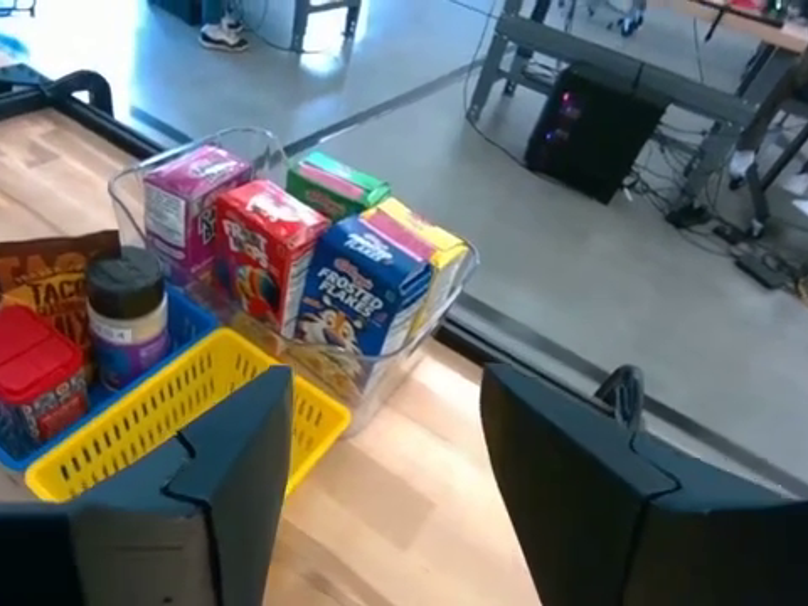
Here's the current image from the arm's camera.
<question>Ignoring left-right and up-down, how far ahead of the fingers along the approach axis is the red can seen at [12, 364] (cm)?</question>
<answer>Approximately 16.9 cm</answer>
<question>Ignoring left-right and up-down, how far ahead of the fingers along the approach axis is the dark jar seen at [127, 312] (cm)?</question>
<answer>Approximately 20.1 cm</answer>
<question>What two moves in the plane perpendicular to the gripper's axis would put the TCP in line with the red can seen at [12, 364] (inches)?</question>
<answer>Left by 7.6 in, down by 3.2 in</answer>
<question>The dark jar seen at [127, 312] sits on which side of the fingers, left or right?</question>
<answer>Left</answer>
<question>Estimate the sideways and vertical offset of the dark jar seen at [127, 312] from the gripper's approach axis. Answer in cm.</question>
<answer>Left by 14.0 cm, down by 6.4 cm</answer>
